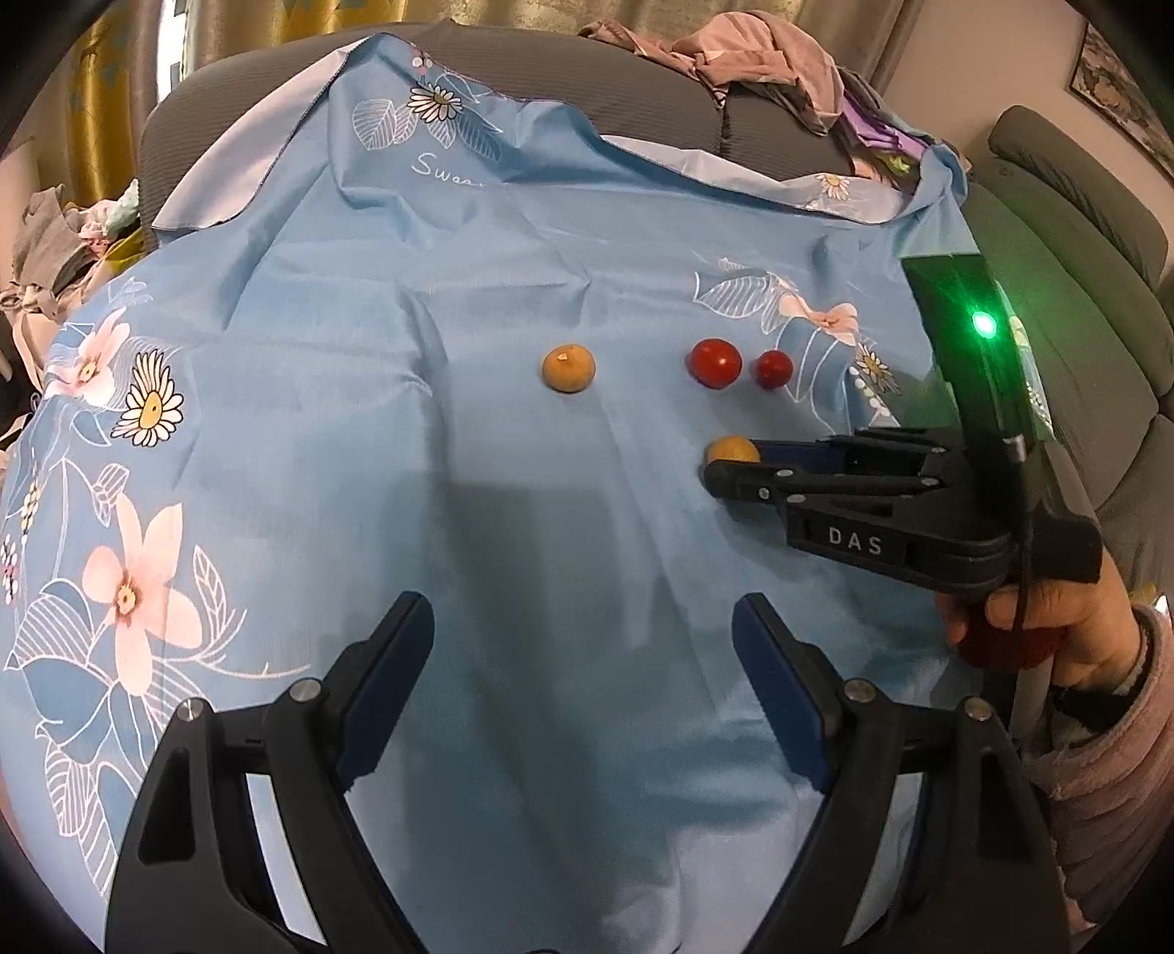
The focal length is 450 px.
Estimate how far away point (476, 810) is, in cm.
11.3
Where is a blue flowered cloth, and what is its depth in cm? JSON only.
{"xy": [295, 422], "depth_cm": 17.0}
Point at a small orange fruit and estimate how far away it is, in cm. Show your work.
Pixel: (569, 369)
Edge pixels: (541, 368), (595, 368)
Apparent size = 595 - 541 = 54 px
Real size: about 2.7 cm
Distance = focal length * real size / apparent size = 450 * 2.7 / 54 = 22.5 cm
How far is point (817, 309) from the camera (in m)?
0.355
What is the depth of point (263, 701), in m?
0.114
